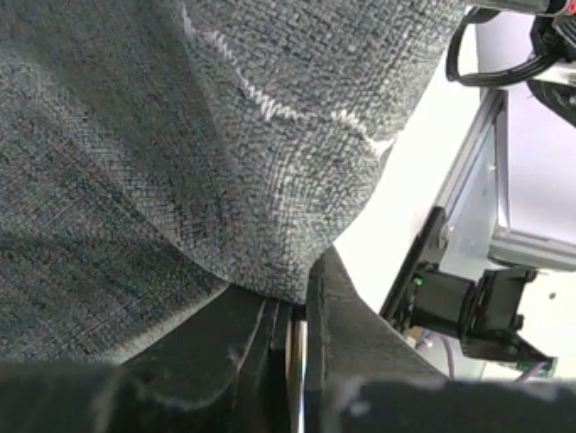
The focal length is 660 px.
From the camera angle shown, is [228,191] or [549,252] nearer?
[228,191]

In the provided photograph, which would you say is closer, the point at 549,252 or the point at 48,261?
the point at 48,261

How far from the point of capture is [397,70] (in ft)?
0.348

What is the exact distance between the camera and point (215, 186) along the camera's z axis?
12.1 cm

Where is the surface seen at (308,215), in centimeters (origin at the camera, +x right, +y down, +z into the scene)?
(0.3, 0.0, 11.1)

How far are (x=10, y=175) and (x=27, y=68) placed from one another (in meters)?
0.024

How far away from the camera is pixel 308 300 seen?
10.5cm

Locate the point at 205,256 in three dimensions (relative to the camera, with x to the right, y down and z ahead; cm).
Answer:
(-1.5, 0.7, 12.7)

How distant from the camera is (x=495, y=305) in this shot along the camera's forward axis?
2.011 feet

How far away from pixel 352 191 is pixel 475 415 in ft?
0.267

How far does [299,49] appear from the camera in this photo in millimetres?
107

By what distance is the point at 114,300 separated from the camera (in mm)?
144

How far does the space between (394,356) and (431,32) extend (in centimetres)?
5.3

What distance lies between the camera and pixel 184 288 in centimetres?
13.9

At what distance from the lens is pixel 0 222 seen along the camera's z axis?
14.6 cm

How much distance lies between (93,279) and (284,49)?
6.9cm

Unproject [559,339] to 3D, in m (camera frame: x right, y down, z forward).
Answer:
(0.229, 0.103, 0.548)

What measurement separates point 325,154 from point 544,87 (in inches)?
8.05

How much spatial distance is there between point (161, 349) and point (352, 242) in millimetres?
456

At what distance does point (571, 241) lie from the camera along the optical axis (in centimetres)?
94.2

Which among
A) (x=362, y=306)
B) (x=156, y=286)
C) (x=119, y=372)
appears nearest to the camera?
(x=119, y=372)

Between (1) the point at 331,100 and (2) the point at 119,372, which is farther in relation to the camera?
(1) the point at 331,100

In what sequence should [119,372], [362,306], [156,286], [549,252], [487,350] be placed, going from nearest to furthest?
1. [119,372]
2. [362,306]
3. [156,286]
4. [487,350]
5. [549,252]
